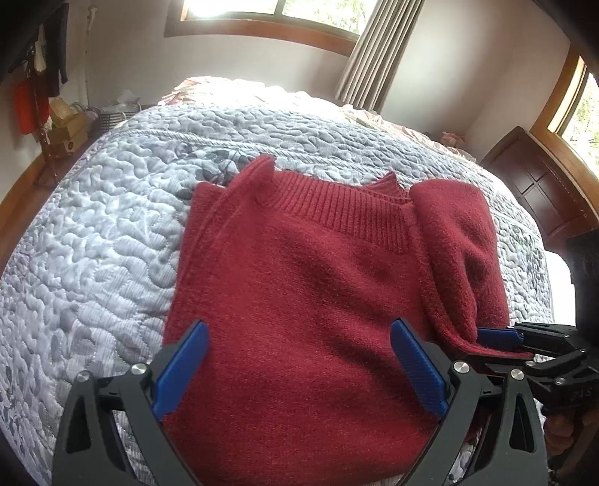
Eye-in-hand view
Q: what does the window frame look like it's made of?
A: brown wood
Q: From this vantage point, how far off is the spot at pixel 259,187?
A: Approximately 0.210 m
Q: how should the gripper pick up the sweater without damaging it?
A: pinch a fold gently and lift slowly
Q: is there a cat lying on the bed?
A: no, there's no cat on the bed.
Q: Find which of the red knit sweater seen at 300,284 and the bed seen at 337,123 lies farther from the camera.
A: The bed
